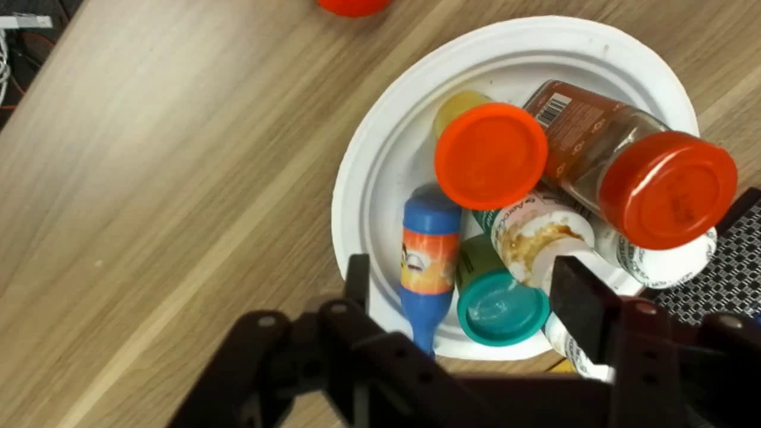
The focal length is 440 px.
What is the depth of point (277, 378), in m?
0.107
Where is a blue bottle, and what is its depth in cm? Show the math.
Position in the image: (429, 255)
Edges: (401, 267), (454, 272)
Apparent size = √((454 - 401)² + (272 - 267)²) = 53 px
Physical size ≈ 3.0 cm
Depth = focal length · physical size / apparent size = 440 · 3.0 / 53 = 24.9 cm
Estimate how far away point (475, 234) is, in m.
0.281
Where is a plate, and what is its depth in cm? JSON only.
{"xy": [351, 195], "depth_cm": 24.1}
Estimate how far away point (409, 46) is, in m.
0.228
